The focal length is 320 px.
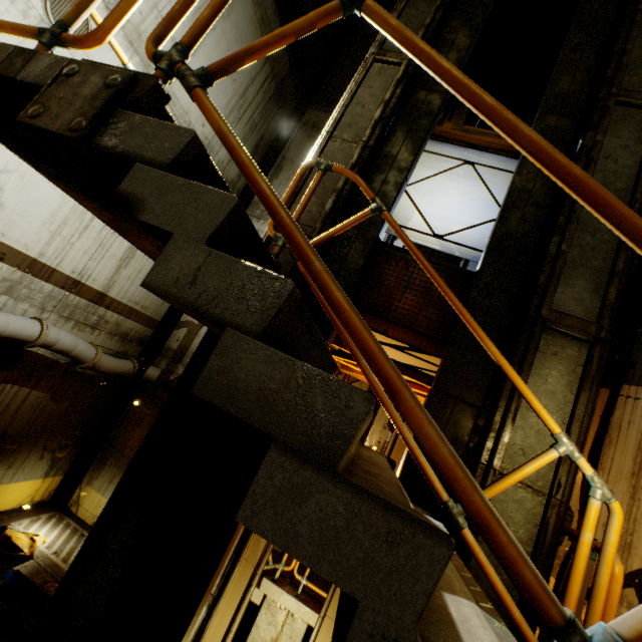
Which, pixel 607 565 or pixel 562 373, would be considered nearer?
pixel 607 565

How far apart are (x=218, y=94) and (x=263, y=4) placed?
3265mm

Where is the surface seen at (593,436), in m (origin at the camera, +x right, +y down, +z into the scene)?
(5.04, 2.14, 5.94)

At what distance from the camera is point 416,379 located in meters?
4.05

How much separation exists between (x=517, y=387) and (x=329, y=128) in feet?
12.4

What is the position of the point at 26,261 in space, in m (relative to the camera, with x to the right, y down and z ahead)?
(-6.30, -1.28, 6.87)

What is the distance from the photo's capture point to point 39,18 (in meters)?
5.65

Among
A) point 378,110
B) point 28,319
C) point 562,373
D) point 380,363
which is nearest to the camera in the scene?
point 380,363

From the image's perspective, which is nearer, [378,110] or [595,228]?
[595,228]

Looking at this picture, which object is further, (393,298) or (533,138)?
(393,298)

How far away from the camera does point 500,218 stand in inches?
153

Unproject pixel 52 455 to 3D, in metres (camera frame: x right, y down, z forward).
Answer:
(-7.77, 3.91, 9.30)

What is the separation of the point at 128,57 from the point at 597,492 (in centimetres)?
1064

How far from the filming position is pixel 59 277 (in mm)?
7602

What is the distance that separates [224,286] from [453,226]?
650 centimetres

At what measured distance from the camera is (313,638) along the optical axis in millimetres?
5695

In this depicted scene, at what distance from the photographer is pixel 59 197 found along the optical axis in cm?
697

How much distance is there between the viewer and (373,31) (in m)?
14.5

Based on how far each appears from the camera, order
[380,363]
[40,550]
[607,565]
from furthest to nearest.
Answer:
[40,550], [607,565], [380,363]

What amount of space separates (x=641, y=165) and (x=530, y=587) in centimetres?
457

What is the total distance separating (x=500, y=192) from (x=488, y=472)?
4555mm

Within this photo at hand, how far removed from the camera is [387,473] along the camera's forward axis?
1463 mm

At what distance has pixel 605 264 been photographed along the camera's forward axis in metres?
3.24
